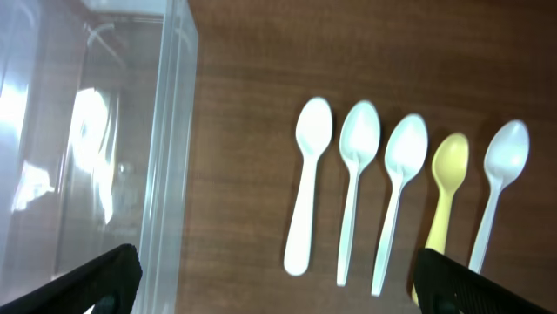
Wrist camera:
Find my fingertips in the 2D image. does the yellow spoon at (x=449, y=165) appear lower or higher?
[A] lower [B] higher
[B] higher
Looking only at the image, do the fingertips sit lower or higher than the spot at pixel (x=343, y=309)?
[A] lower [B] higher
[B] higher
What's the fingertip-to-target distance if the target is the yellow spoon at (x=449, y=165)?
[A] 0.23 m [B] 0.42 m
[A] 0.23 m
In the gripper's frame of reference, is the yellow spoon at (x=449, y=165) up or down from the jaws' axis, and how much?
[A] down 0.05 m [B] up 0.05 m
[A] down 0.05 m
